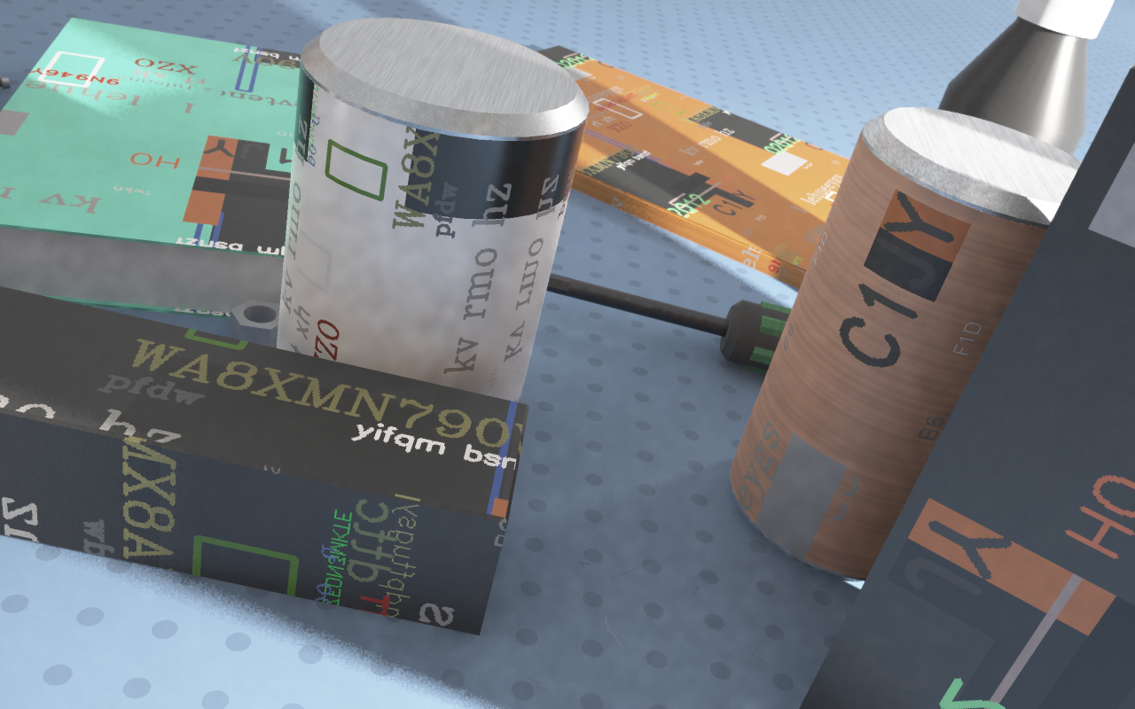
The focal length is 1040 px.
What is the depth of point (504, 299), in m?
0.27
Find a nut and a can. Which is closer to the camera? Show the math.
Nut: pixel (255, 322), depth ≈ 34.0 cm
Can: pixel (426, 201), depth ≈ 24.5 cm
Comparison: 24.5 < 34.0
Closer: can
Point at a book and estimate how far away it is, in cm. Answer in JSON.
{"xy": [148, 171], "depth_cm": 36.0}
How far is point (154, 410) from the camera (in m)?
0.24
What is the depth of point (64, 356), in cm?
24.6
